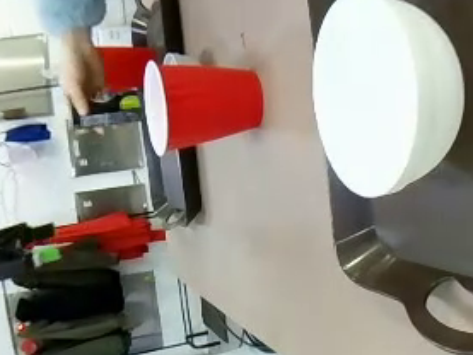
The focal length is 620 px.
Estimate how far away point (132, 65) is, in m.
1.01
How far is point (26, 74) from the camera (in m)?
3.92
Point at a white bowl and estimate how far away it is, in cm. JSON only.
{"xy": [386, 65], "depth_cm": 29.7}
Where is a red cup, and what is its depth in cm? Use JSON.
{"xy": [197, 104], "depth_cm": 58.3}
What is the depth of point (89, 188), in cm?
418.4
